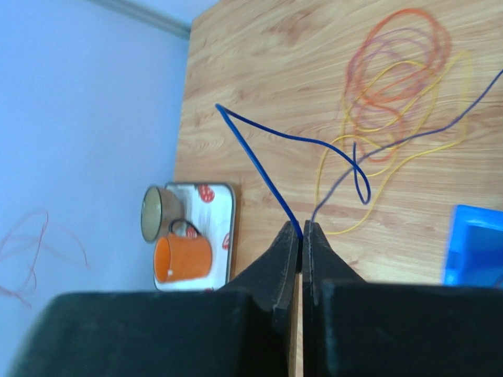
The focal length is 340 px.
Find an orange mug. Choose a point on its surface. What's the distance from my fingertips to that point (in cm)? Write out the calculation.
Where the fingertips would meet: pixel (299, 226), depth ≈ 14.9 cm
Orange mug: pixel (182, 253), depth ≈ 62.4 cm
Ahead = object depth - fingertip depth = 62.4 - 14.9 = 47.5 cm
Right of the fingertips ≈ -21.8 cm
Down from the fingertips ≈ 10.5 cm
Distance = √(ahead² + right² + down²) = √(47.5² + (-21.8)² + 10.5²) = 53.3 cm
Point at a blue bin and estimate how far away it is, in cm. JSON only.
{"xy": [501, 241], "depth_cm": 24.7}
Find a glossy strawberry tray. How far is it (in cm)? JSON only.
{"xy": [208, 198], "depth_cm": 70.2}
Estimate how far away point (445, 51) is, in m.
0.353
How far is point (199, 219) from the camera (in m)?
0.723
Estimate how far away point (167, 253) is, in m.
0.674
